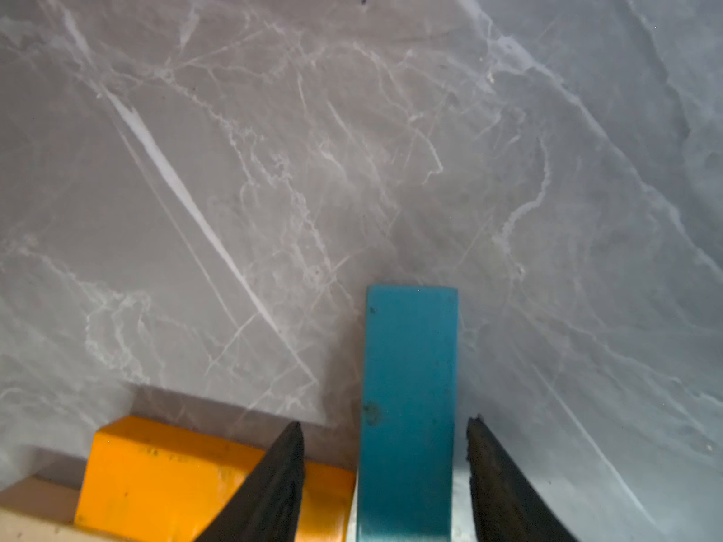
Starting from the current fingertip position, how should the arm move in the gripper frame to reach the teal side plank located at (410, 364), in mm? No need to be exact. Format: JSON Use signs: + is right and up and forward. Answer: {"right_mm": 6, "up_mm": 20, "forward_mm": 9}
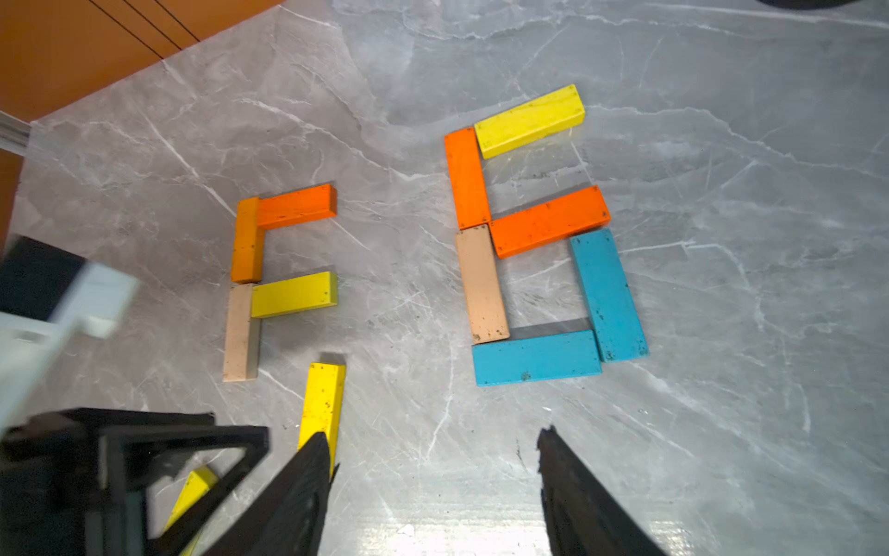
Starting from the current fingertip position, how should the arm move in the gripper frame to reach the yellow block located at (554, 112), in mm? No need to be exact. Format: JSON Count right and up and forward as positive. Answer: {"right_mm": 101, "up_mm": 82, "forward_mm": 239}
